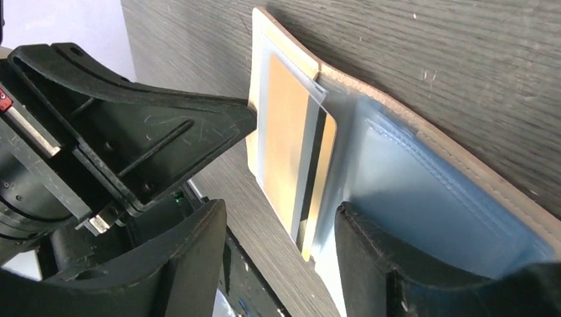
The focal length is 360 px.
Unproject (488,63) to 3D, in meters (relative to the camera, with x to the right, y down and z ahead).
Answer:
(0.051, -0.023, 0.088)

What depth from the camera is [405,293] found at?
6.2 centimetres

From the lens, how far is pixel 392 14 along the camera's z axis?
4.29 inches

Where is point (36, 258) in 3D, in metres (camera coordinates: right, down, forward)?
(-0.225, 0.092, 0.331)

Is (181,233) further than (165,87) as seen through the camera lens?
No

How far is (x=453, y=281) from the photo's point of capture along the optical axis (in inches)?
2.63

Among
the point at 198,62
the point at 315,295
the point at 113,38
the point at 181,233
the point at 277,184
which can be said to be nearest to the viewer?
the point at 181,233

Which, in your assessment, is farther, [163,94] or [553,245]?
[163,94]

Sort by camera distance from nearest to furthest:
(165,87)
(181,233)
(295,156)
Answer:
(181,233) → (295,156) → (165,87)

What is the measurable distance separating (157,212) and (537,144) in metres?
0.36

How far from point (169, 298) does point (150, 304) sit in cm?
1.1

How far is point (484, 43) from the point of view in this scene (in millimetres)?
87

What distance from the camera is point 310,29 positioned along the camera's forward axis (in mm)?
146

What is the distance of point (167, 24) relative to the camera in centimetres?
31.8

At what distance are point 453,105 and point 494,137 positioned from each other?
0.55 inches

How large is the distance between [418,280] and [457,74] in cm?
5.9

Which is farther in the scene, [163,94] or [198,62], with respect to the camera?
[198,62]

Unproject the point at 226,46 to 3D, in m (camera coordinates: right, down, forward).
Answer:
(-0.033, -0.068, 0.222)

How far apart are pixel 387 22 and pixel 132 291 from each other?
0.330 ft

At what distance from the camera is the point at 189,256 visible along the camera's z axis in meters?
0.09

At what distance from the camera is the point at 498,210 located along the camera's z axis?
0.09 metres

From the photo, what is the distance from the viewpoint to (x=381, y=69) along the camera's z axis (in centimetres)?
11.9
